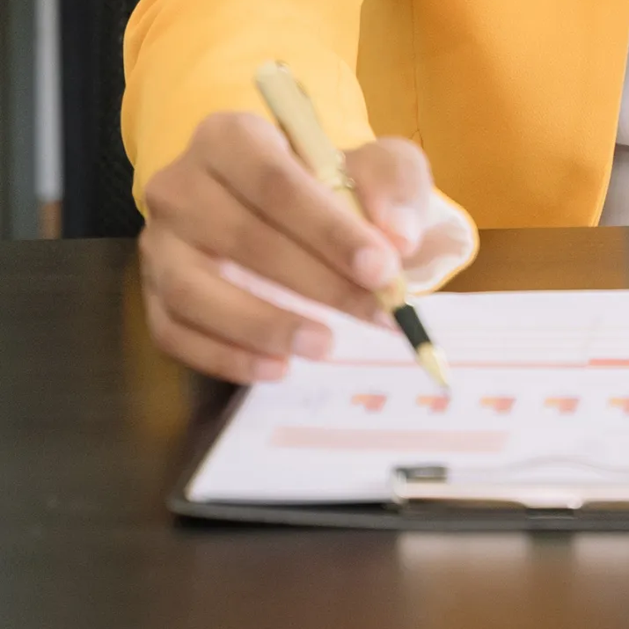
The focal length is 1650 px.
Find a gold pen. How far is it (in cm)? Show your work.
Location: (343, 186)
Endpoints: (266, 64), (446, 386)
Size in pixels = sqrt((446 - 266)^2 + (386 - 64)^2) = 369 px
True size: about 13.2 cm
Depth = focal length * true size / size in pixels = 1650 * 13.2 / 369 = 59.0 cm
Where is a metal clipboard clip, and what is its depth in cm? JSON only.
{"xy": [557, 494], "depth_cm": 48.2}
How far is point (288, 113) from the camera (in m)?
0.60
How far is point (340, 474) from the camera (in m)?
0.50
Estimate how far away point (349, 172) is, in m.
0.59
